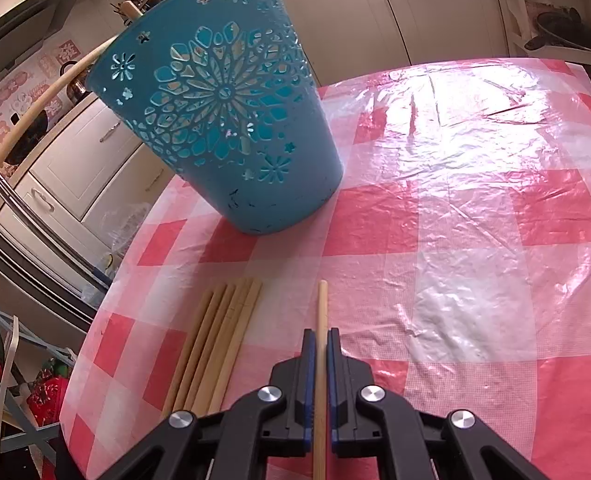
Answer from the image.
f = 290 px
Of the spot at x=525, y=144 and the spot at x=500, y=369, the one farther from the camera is the spot at x=525, y=144.
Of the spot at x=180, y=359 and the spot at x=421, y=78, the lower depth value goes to the spot at x=180, y=359.
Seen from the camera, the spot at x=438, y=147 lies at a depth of 174 mm.
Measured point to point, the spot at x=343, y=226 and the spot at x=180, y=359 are 132 mm apart.
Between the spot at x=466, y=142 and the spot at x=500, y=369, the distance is 152 mm.
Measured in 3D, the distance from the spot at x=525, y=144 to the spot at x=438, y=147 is 65 mm.
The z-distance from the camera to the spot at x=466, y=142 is 165 mm.
